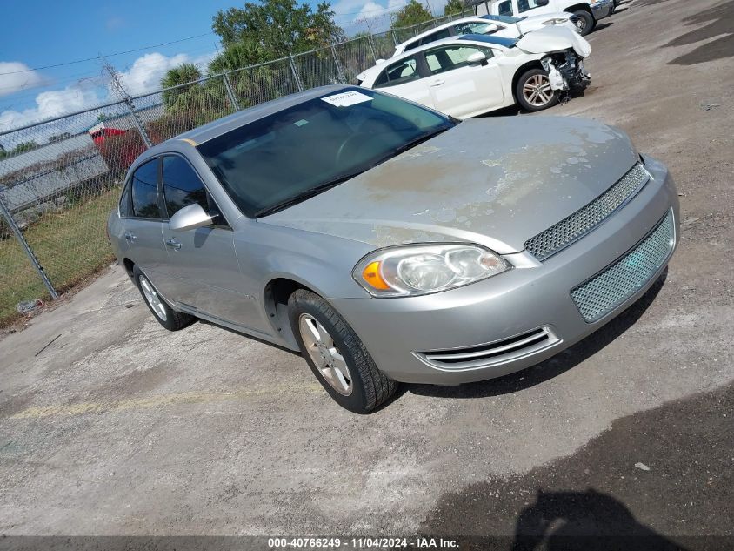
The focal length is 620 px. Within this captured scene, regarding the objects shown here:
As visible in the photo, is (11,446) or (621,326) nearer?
(621,326)

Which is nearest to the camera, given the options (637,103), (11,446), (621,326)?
(621,326)

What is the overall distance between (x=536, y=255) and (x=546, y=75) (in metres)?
7.62

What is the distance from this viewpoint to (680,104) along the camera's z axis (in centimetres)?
725

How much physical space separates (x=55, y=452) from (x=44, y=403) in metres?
1.11

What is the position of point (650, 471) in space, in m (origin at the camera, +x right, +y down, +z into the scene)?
(1.11, 0.77, 2.43)

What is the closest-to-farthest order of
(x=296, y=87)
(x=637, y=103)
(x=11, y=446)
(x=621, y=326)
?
(x=621, y=326)
(x=11, y=446)
(x=637, y=103)
(x=296, y=87)

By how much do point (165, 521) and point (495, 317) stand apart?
1.96 metres

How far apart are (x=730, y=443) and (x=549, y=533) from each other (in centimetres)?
81

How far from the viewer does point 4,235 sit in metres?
10.9

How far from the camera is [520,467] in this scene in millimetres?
2693

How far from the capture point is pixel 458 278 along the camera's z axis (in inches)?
106

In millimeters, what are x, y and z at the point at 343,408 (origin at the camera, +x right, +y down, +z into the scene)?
(-138, 769, 3576)

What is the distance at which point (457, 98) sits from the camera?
32.9 ft

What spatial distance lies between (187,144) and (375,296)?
2117 mm

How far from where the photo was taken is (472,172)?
324 cm

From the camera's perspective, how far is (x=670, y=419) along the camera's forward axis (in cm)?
266

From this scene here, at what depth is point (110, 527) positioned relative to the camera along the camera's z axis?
10.6 ft

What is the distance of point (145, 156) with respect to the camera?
500 cm

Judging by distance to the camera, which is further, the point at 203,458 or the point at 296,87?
the point at 296,87

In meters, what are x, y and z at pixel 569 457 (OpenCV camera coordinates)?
(0.87, 0.78, 2.65)

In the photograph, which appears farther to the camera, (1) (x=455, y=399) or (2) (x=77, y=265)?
(2) (x=77, y=265)

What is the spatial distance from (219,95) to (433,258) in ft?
45.6
